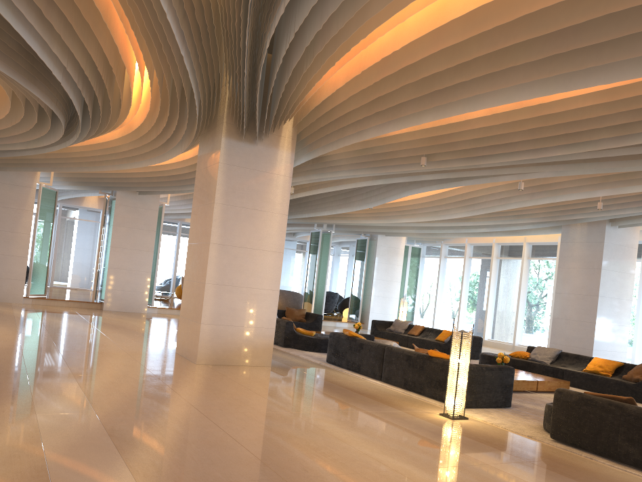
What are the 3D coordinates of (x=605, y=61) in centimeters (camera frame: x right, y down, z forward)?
(246, -155, 523)

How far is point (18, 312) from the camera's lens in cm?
1446

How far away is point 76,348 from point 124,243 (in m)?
8.86

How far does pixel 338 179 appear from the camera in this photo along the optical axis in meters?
12.8

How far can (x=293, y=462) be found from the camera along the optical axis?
4.65 m

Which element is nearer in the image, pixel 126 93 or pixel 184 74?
pixel 184 74

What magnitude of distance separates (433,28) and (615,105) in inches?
104

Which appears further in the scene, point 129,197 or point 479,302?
point 479,302

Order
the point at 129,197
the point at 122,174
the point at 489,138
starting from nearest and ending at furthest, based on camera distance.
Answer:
the point at 489,138
the point at 122,174
the point at 129,197

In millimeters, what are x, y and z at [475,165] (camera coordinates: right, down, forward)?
(2409, -1182, 9406)

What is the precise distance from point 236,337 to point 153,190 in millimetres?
8594

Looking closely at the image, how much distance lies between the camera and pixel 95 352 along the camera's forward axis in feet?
30.7

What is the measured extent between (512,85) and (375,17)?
5.23 feet

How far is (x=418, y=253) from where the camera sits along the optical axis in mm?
23619

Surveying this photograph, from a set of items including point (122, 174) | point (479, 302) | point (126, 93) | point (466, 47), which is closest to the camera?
point (466, 47)

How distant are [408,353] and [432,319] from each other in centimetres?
1447

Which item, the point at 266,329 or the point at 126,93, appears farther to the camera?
the point at 126,93

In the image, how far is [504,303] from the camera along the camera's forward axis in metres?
19.7

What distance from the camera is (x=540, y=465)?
5.29 meters

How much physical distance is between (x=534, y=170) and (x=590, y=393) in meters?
4.12

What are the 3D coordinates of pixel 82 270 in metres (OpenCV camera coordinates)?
(-9.66, 1.22, 24.64)

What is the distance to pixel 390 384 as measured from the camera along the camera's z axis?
9074 mm

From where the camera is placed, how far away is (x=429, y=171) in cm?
1073
